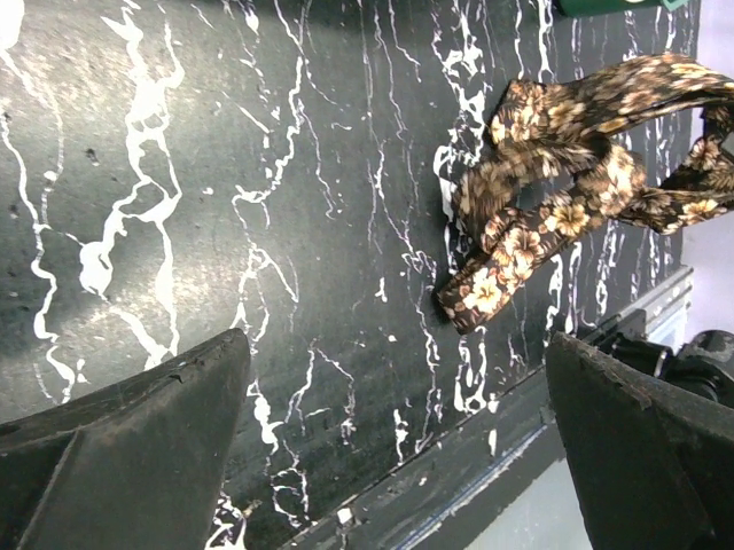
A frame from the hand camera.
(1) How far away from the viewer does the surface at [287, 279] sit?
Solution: 0.268 m.
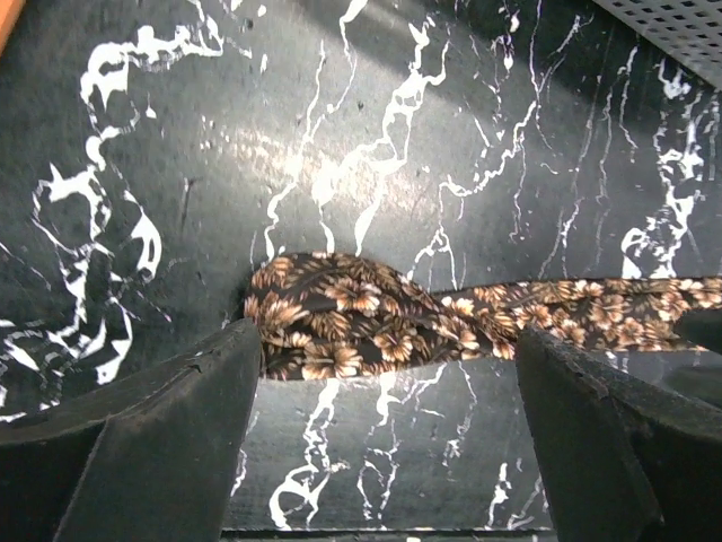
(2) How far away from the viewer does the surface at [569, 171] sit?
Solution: 0.299 m.
